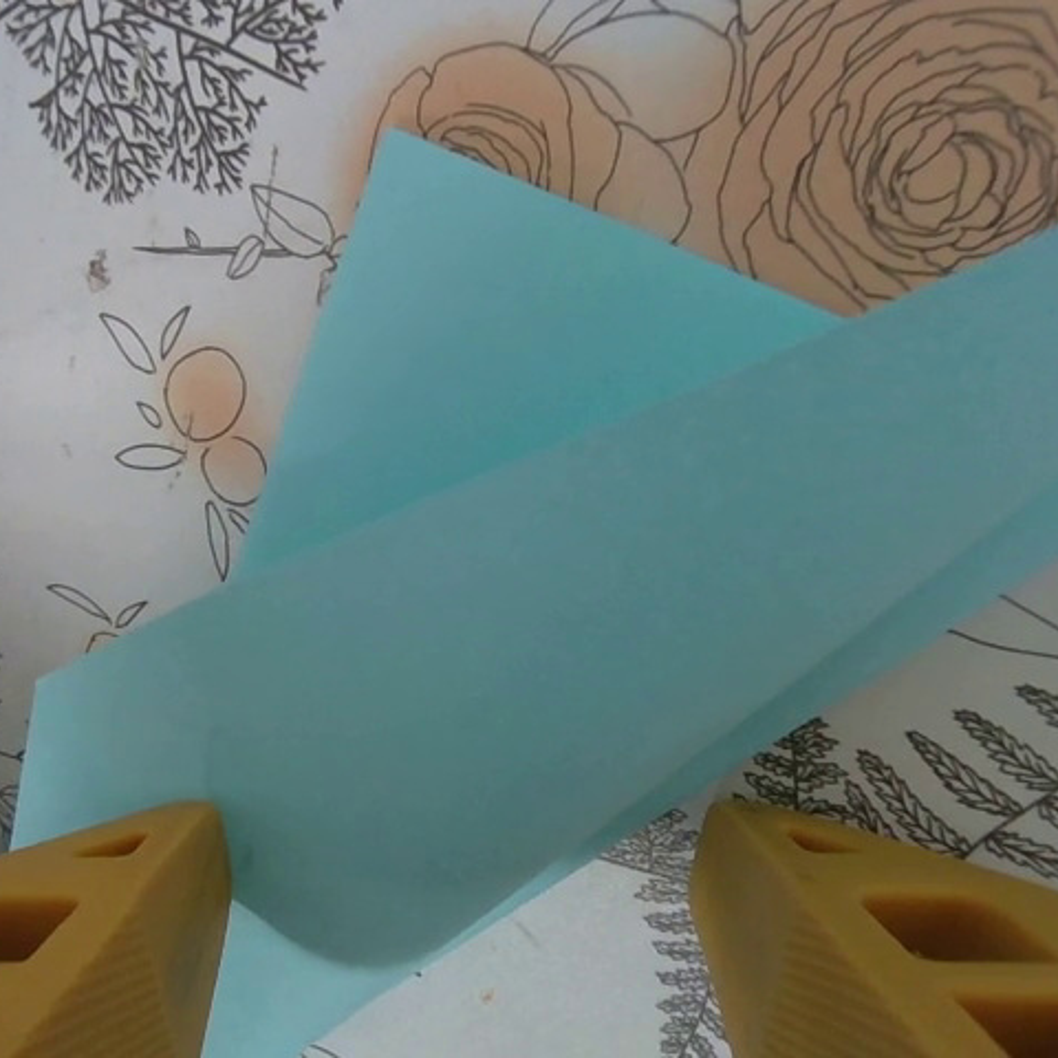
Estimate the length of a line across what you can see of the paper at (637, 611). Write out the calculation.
Physical size ≈ 3.2 cm
Edge pixels: (552, 449), (709, 747)
Apparent size = √((709 - 552)² + (747 - 449)²) = 337 px
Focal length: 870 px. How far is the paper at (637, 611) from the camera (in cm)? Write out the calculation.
Depth = focal length · physical size / apparent size = 870 · 3.2 / 337 = 8.3 cm
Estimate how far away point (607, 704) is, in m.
0.081
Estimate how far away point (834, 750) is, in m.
0.086
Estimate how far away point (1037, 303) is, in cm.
6.7
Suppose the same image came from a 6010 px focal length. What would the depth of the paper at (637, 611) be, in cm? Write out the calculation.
Depth = focal length · physical size / apparent size = 6010 · 3.2 / 337 = 57.1 cm
